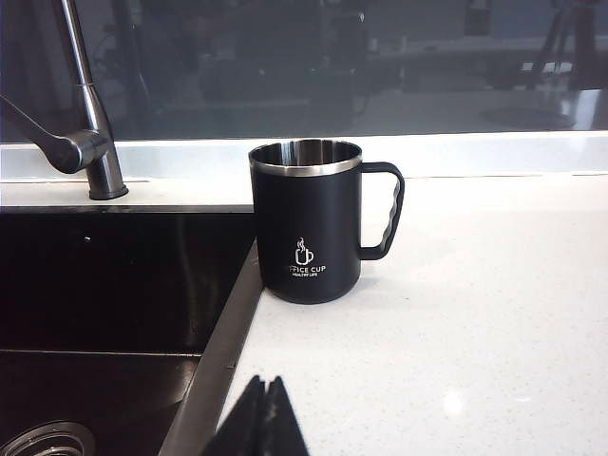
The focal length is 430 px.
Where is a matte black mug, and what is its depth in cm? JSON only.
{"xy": [307, 180], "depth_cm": 28.6}
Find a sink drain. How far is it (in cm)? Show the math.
Pixel: (60, 437)
Endpoints: (13, 438), (93, 438)
Size in pixels = 93 - 13 = 80 px
Actual size ≈ 9.0 cm
Distance = focal length × actual size / size in pixels = 430 × 9.0 / 80 = 48.4 cm
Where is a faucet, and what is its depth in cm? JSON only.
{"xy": [89, 147], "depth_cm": 51.3}
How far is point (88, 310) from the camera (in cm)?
56.2
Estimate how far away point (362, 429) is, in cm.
22.6
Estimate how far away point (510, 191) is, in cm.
53.9
